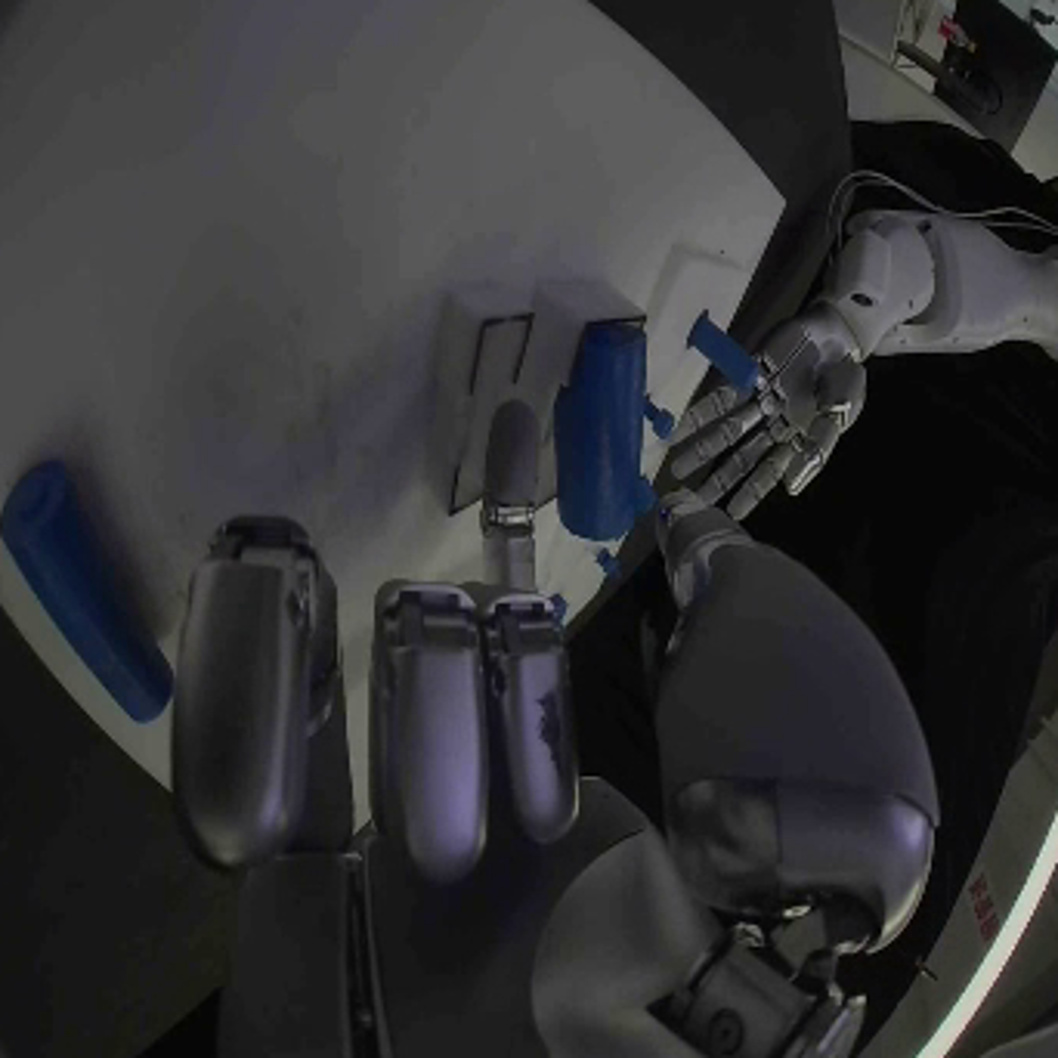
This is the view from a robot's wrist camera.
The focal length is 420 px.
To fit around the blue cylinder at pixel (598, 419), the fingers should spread 0.03 meters.
